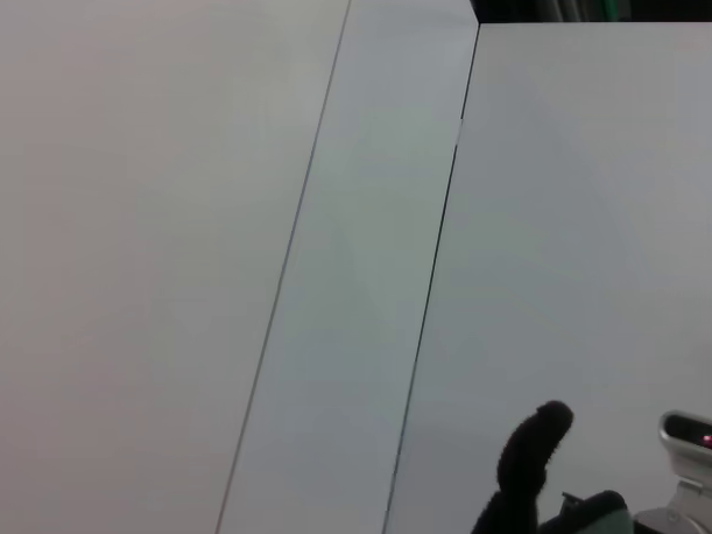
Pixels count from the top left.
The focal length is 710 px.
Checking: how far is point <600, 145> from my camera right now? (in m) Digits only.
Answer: 0.940
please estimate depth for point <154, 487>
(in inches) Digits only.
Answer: 20.3
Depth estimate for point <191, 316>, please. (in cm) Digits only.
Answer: 52.9
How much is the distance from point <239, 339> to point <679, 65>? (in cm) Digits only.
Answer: 72.0
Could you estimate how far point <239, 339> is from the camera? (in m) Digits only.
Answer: 0.583
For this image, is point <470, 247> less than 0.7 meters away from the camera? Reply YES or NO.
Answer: NO.
